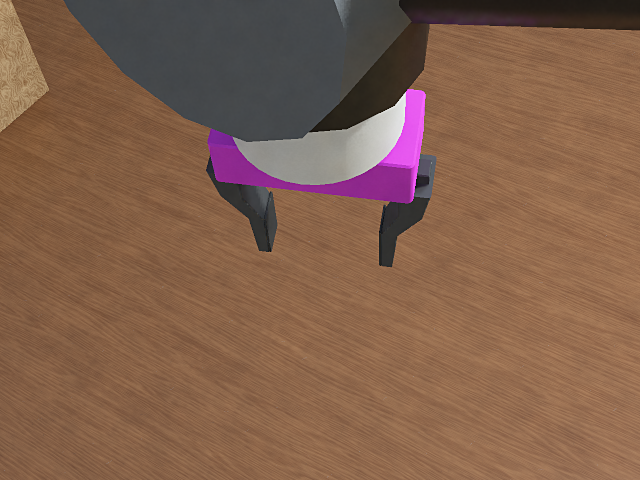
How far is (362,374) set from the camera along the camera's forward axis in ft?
5.915

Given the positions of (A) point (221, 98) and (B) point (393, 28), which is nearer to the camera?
(B) point (393, 28)

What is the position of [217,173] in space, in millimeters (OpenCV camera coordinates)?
(-40, -26, 410)

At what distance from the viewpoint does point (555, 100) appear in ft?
7.194

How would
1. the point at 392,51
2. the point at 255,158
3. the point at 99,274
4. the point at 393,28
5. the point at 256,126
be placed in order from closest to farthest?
the point at 393,28, the point at 256,126, the point at 392,51, the point at 255,158, the point at 99,274

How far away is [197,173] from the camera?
2.193 meters

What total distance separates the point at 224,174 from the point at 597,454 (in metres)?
1.371

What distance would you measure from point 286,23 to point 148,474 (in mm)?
1560

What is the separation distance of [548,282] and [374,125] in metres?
1.573

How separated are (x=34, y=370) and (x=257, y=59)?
68.11 inches

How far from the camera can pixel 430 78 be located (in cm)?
229.3

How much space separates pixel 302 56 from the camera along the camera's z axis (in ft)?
0.866

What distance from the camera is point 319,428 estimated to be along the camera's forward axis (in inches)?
68.63

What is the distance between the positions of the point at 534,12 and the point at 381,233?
0.203 meters

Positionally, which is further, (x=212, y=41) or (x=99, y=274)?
(x=99, y=274)

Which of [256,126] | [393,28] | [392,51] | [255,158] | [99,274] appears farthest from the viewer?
[99,274]

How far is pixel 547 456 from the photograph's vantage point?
165.3 centimetres

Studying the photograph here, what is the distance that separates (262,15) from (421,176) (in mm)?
164

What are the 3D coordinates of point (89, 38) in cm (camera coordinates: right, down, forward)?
(-56.6, -49.4, 256.4)

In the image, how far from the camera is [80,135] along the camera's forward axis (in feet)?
7.630

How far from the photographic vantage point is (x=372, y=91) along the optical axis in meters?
0.332

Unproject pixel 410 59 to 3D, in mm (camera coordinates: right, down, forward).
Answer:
(29, -58, 336)
